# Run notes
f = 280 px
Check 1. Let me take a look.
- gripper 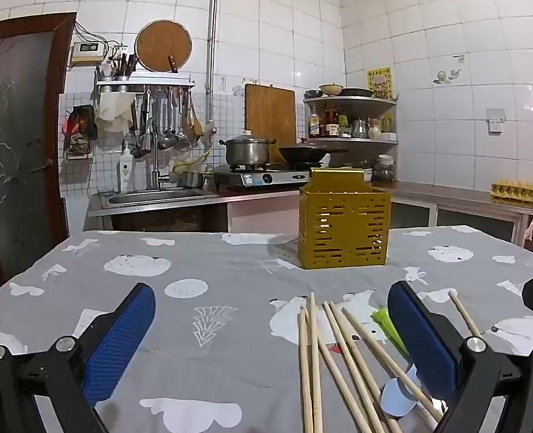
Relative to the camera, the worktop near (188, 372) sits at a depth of 21.9 centimeters.
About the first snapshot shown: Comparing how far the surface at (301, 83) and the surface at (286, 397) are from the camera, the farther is the surface at (301, 83).
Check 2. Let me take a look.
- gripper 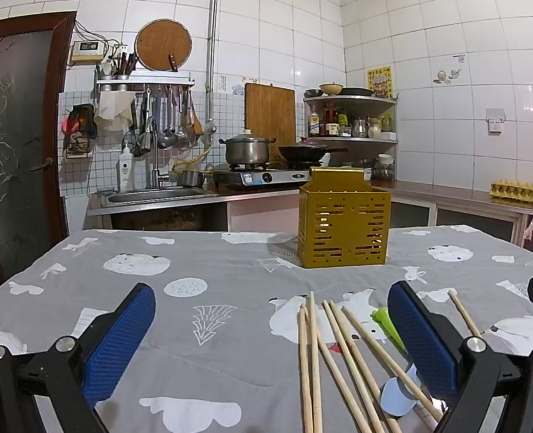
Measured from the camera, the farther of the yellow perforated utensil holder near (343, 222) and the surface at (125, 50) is the surface at (125, 50).
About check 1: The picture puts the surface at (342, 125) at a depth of 207.9 centimeters.
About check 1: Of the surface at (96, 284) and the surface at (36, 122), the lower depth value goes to the surface at (96, 284).
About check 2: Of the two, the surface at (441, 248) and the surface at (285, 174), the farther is the surface at (285, 174).
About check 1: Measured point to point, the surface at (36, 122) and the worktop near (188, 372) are 166.0 centimeters apart.
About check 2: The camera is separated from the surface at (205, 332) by 28.1 centimeters.
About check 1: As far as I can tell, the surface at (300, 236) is 49.8 centimeters from the camera.
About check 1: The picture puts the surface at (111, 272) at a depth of 40.5 centimeters.
